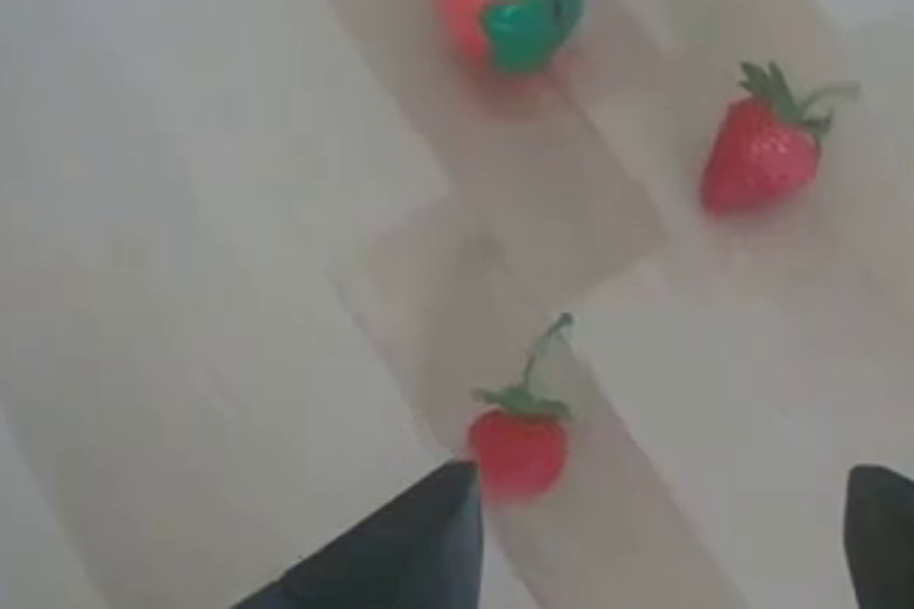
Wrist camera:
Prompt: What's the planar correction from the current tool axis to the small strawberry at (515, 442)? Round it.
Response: 1 inch to the left, then 2 inches down

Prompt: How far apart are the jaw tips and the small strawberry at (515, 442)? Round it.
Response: 5 inches

